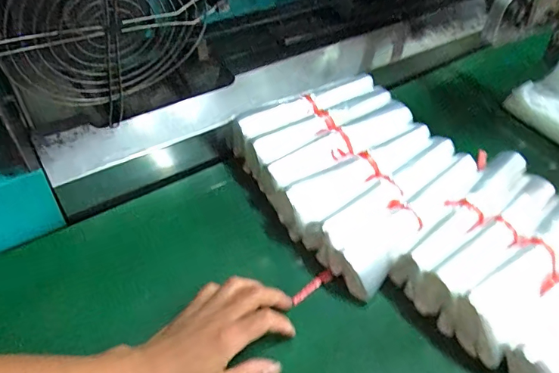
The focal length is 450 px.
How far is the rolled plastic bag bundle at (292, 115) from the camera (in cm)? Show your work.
Endpoints: (231, 147), (370, 75)
Physical size ≈ 20.2 cm
Size in pixels = sqrt((370 - 231)^2 + (147 - 75)^2) = 157 px
Depth = focal length * physical size / size in pixels = 450 * 20.2 / 157 = 57.9 cm
